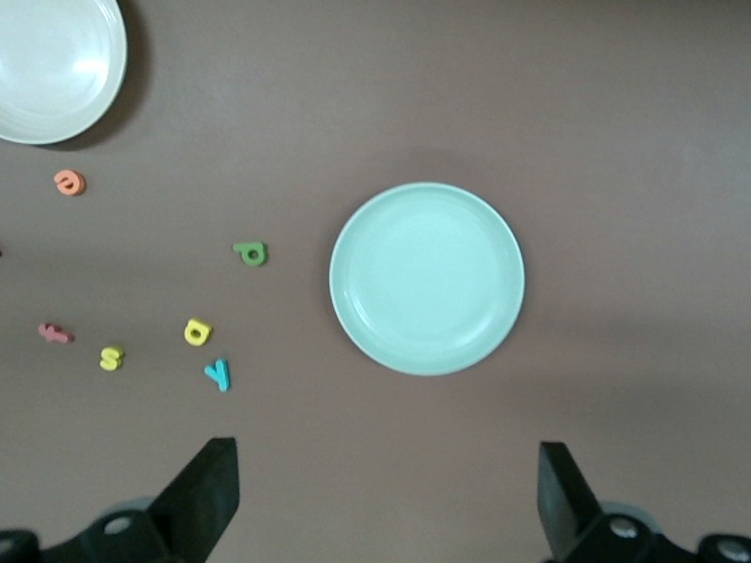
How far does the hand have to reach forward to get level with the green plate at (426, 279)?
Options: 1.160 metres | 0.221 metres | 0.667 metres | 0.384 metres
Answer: 0.384 metres
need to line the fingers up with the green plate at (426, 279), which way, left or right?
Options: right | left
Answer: right
